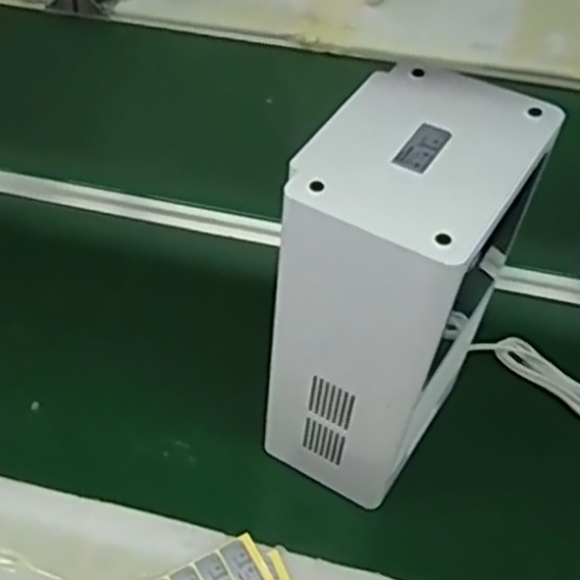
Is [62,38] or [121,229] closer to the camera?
[121,229]

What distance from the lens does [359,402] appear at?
0.669 metres

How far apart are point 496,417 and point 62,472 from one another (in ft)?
1.733

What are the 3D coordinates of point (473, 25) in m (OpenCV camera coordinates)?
(0.304, -0.442, 1.438)

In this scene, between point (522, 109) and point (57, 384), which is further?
point (57, 384)

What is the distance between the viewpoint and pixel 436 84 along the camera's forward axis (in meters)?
0.638

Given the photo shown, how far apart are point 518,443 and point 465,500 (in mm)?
87

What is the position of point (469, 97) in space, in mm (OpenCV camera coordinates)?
(132, -142, 631)

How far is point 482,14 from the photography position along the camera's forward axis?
1461 millimetres

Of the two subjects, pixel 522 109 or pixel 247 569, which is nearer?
pixel 522 109

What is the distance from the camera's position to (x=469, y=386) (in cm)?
90.0

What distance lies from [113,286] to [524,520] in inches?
22.03

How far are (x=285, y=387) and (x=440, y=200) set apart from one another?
9.16 inches

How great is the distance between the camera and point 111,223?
3.220 feet

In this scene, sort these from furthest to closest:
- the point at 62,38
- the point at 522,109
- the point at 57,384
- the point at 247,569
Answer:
the point at 62,38
the point at 57,384
the point at 247,569
the point at 522,109

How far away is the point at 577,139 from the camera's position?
119.0cm

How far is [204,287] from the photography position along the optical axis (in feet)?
3.245

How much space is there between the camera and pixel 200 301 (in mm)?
991

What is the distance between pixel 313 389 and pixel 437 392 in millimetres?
185

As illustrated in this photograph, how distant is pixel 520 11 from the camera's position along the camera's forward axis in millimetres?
1456

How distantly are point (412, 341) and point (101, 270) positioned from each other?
0.512 meters

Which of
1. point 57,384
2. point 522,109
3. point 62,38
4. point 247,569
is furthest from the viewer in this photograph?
point 62,38

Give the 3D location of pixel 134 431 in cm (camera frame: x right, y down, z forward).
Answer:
(-20.1, 18.3, 97.2)
